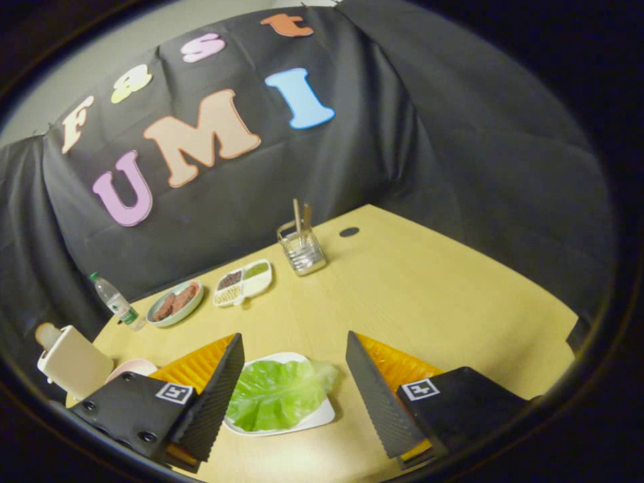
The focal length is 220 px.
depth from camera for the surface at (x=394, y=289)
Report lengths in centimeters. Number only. 33.2
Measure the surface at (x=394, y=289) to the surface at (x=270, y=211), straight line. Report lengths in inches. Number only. 22.4
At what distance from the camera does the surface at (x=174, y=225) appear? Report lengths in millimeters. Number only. 701
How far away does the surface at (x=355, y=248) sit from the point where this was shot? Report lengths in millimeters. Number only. 507
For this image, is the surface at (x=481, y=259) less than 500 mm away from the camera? Yes
